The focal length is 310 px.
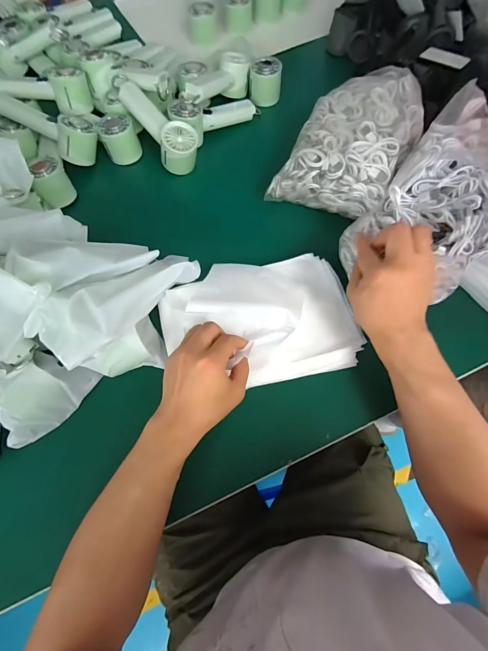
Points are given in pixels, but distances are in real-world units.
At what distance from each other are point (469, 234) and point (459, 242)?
1.4 centimetres

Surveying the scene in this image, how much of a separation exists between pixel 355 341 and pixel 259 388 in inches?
5.91

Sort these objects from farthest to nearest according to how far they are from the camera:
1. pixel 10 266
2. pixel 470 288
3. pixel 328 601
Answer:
1. pixel 470 288
2. pixel 10 266
3. pixel 328 601

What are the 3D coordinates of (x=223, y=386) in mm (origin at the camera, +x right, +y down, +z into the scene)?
(-22, 66, 344)

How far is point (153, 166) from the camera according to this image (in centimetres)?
63.7

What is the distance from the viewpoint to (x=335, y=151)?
487mm

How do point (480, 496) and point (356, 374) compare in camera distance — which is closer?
point (480, 496)

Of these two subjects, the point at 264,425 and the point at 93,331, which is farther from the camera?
the point at 264,425

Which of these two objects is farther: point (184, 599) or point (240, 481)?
point (184, 599)

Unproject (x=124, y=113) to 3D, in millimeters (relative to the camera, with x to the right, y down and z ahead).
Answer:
(-220, -391, 580)

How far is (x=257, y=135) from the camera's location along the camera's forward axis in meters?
0.646

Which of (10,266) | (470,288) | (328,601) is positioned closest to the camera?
(328,601)

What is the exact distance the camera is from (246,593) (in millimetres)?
345

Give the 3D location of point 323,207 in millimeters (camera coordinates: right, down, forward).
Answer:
(135, -200, 533)

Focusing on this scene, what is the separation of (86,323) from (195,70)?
0.579m

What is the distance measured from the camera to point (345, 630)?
0.810 feet

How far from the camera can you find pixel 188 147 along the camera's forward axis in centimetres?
55.4

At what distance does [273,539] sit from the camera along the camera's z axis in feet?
1.647

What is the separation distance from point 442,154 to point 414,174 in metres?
0.037

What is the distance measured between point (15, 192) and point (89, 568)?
1.604 ft

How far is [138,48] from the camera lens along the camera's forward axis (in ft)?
2.378

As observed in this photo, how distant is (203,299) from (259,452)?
218 millimetres

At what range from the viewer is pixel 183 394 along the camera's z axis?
33.9 centimetres
